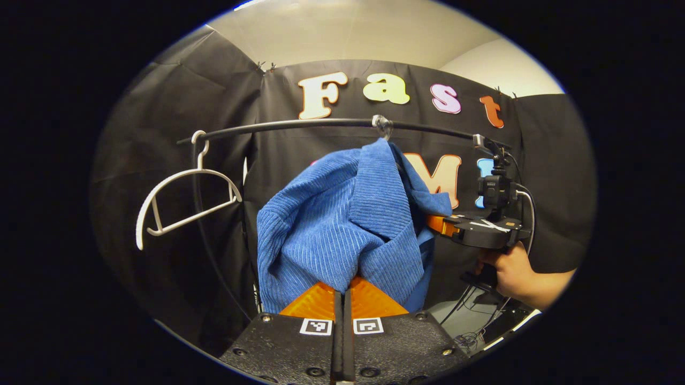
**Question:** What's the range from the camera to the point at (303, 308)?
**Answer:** Around 78 millimetres.

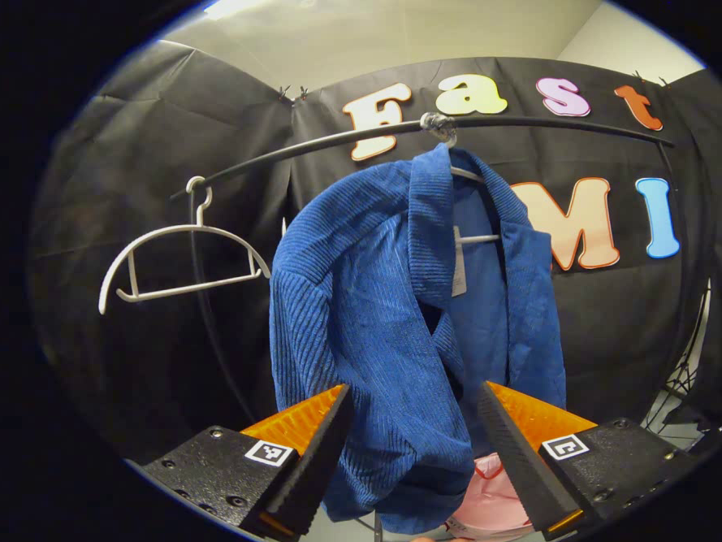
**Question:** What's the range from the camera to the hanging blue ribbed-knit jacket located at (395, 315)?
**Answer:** Around 181 millimetres.

